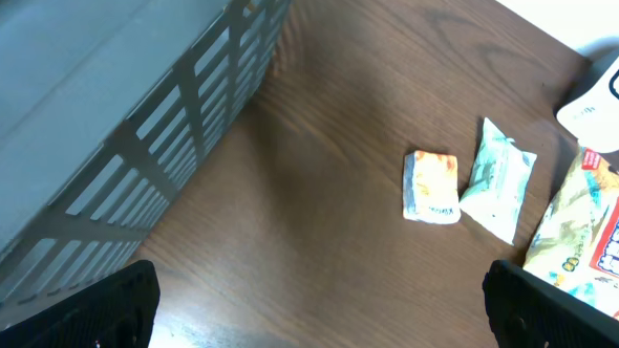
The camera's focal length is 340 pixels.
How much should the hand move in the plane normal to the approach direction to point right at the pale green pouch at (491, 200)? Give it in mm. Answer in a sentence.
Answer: Move the gripper 186 mm to the right and 127 mm down.
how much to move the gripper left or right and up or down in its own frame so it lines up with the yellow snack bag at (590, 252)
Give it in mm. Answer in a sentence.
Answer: Move the gripper 282 mm to the right and 167 mm down.
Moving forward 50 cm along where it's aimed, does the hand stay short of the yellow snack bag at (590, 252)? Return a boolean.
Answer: false
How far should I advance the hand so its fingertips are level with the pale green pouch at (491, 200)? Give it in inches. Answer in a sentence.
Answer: The pale green pouch at (491, 200) lies ahead of the gripper tips, along the gripper axis, by 9.3 in.
